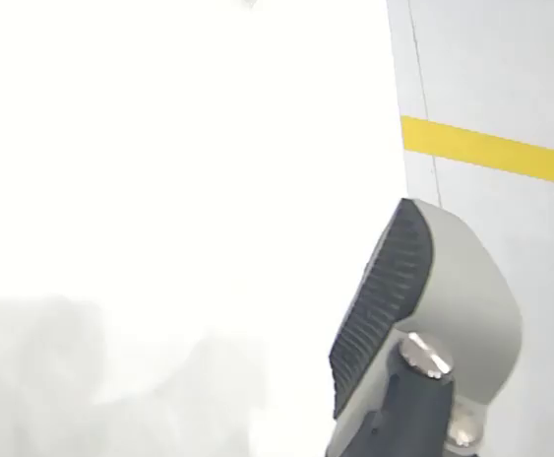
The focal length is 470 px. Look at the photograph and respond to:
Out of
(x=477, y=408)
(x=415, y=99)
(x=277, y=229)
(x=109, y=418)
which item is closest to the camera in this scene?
(x=477, y=408)

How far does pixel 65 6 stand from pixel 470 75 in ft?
4.166

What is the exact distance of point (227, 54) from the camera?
0.843ft

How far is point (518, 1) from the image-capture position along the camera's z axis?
1520 millimetres

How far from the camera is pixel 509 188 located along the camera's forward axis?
1204 millimetres

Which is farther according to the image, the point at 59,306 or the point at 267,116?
the point at 267,116

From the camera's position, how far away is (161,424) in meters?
0.183

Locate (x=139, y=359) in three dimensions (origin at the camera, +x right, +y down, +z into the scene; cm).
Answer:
(-5.5, 5.5, 18.8)

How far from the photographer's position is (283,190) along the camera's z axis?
23.8cm

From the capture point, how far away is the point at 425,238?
93 mm

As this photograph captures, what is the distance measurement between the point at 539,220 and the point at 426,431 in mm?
1253

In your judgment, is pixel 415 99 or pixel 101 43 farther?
pixel 415 99

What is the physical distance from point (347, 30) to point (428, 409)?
26.3 centimetres

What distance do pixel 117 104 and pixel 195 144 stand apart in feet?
0.144

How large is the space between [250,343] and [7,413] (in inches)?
3.87

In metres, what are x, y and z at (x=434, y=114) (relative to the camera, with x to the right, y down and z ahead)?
(0.372, -0.260, 1.222)

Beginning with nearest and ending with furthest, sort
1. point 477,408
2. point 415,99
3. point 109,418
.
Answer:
point 477,408, point 109,418, point 415,99

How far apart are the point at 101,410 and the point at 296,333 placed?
86mm

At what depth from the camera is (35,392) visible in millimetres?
170

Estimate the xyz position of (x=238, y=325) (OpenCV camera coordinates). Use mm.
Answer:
(-18, 44, 207)

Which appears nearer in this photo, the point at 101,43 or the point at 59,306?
the point at 59,306

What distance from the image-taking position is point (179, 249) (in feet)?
0.685

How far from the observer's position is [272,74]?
0.859 feet
